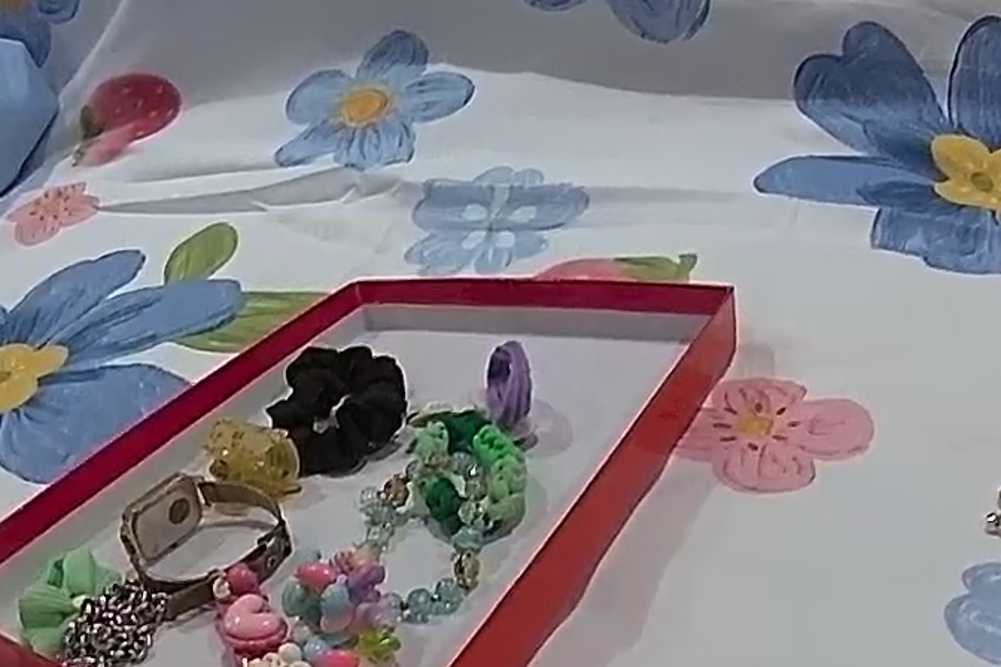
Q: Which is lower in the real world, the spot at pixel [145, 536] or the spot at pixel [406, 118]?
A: the spot at pixel [145, 536]
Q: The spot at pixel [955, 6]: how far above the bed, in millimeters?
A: roughly 107 mm
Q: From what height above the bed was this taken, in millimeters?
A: roughly 195 mm
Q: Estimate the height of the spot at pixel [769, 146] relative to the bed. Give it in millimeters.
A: roughly 20 mm
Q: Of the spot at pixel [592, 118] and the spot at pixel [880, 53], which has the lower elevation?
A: the spot at pixel [592, 118]
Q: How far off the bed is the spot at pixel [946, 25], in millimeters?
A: roughly 94 mm
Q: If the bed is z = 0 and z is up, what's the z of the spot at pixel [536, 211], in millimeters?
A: roughly 0 mm
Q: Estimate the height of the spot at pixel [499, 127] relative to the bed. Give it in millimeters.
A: roughly 36 mm
